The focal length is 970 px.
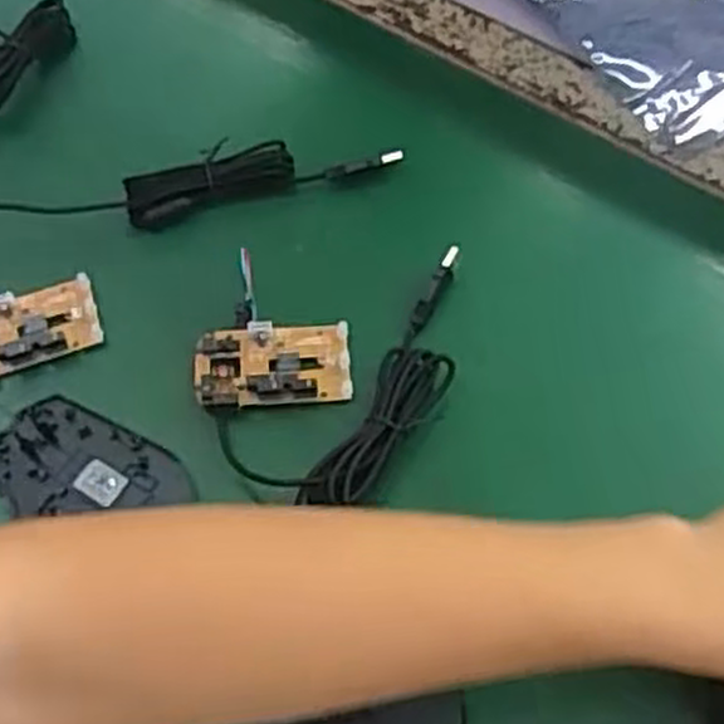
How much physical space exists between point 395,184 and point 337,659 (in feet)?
1.009

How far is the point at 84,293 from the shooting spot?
53.4cm

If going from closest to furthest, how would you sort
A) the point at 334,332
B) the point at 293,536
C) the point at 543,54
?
the point at 293,536 < the point at 334,332 < the point at 543,54

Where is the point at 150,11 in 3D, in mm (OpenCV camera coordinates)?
(-154, -254, 678)

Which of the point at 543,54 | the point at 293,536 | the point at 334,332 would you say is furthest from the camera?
the point at 543,54

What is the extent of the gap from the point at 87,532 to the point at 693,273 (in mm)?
371

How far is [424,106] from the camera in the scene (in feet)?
1.955

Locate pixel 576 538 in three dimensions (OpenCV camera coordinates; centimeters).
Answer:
(8.1, 6.5, 37.6)

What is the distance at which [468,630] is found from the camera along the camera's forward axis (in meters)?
0.352

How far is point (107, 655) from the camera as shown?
0.314 meters

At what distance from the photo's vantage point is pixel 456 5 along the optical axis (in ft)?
2.168

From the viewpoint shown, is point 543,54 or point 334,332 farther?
point 543,54

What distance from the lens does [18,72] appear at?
0.616 meters

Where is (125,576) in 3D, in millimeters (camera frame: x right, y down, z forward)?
(-75, 67, 321)

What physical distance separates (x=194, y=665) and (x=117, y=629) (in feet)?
0.089

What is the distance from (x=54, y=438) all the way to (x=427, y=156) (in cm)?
26.5

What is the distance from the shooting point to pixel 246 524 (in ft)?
1.119

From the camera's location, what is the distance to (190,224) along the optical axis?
564mm

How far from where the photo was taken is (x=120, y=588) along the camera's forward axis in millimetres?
319

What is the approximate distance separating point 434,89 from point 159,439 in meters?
0.284

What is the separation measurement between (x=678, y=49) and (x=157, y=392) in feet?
1.273

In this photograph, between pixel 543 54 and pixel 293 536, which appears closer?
pixel 293 536
